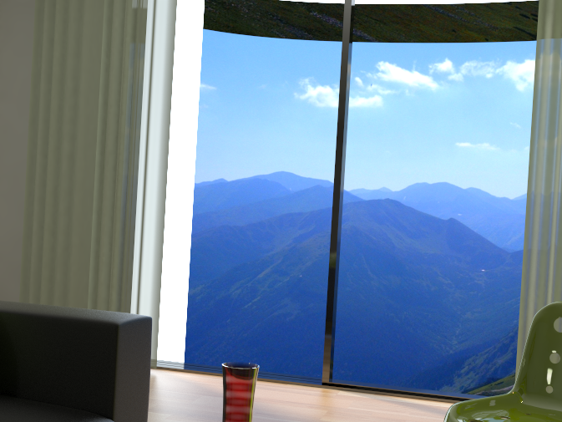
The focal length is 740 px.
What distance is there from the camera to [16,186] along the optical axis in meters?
5.04

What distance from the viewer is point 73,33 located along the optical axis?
482 centimetres

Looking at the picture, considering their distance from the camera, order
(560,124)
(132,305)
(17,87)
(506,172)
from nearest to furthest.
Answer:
(560,124) → (132,305) → (17,87) → (506,172)

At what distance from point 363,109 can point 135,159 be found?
6421mm

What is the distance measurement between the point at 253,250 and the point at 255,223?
385mm

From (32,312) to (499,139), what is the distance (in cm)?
879

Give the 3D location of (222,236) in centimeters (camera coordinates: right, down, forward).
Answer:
(-83, 36, 1054)

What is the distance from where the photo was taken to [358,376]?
10500mm

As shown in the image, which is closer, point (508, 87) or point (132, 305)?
point (132, 305)

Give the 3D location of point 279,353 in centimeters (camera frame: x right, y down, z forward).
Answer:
(-2, 205, 1062)

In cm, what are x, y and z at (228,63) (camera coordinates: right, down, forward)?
(-75, -208, 1059)

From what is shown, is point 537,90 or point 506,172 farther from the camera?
point 506,172

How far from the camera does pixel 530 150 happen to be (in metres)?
4.04

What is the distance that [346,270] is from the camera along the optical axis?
417 inches

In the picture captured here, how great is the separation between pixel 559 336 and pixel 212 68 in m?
8.73

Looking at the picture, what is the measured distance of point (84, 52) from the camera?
4771 mm

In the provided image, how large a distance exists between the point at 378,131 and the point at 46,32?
21.1 ft

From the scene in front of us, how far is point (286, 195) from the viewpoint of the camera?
10.7m

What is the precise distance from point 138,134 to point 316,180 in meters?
6.16

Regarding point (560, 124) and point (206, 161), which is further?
point (206, 161)

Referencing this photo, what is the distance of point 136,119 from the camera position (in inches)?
184

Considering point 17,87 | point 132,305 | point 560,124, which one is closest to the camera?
point 560,124

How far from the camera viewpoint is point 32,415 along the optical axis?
2.07 m
